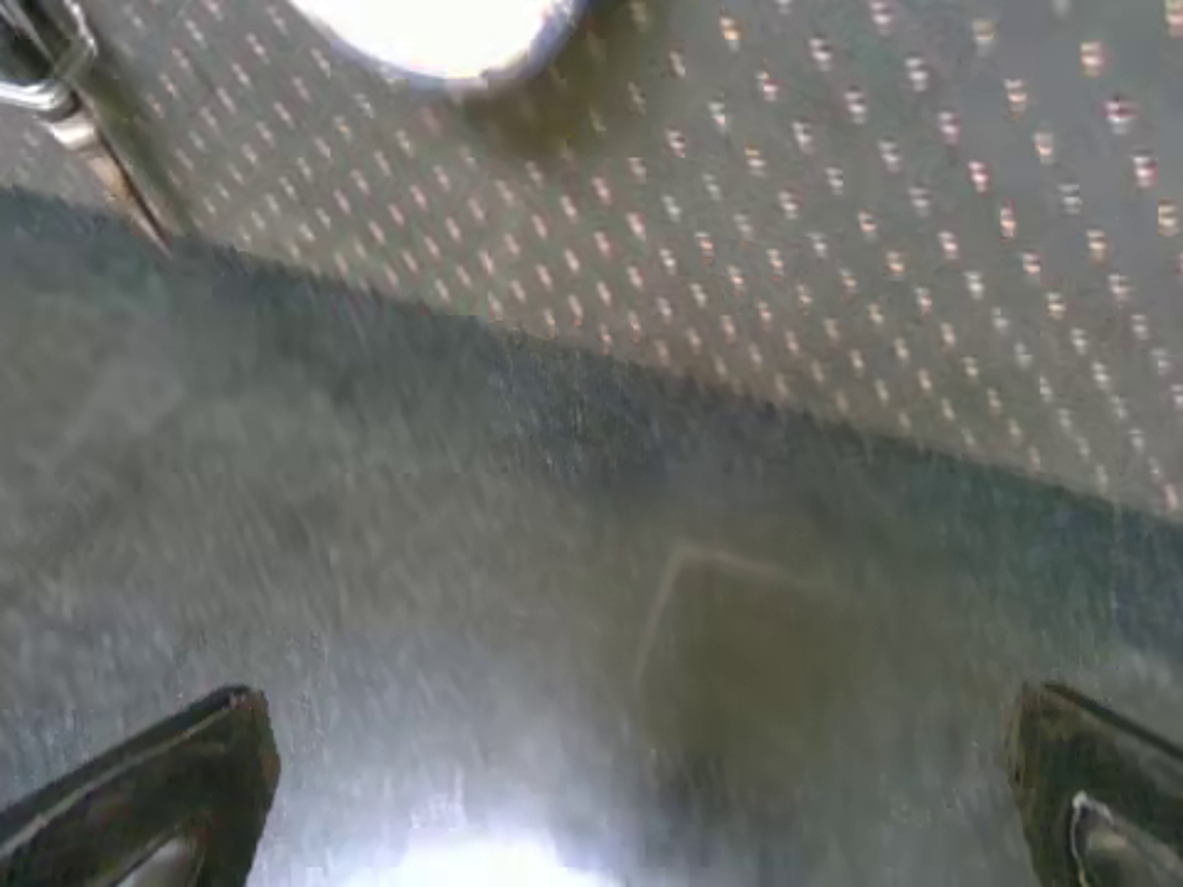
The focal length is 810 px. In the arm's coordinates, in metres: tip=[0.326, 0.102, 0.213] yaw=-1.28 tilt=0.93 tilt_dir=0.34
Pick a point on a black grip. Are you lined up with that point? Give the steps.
Black grip: at (1, 40)
Where the gripper would land if lowered vertically: (671, 779)
Error right in the image ≈ -0.242 m
Error up in the image ≈ 0.233 m
Image right, in the arm's axes = (cos(yaw), sin(yaw)) = (cos(-1.28), sin(-1.28)) = (0.287, -0.958)
Image up, in the arm's axes = (-sin(yaw), cos(yaw)) = (0.958, 0.287)
Move = error right × image right + error up × image up = -0.242 × (0.287, -0.958) + 0.233 × (0.958, 0.287) = (0.154, 0.299) m
Target = tip + move = (0.326, 0.102) + (0.154, 0.299) = (0.480, 0.401) m
Distance to move = √(0.154² + 0.299²) = 0.336 m
Lined up (within 0.02 m)? 0.336 ≥ 0.02, so no
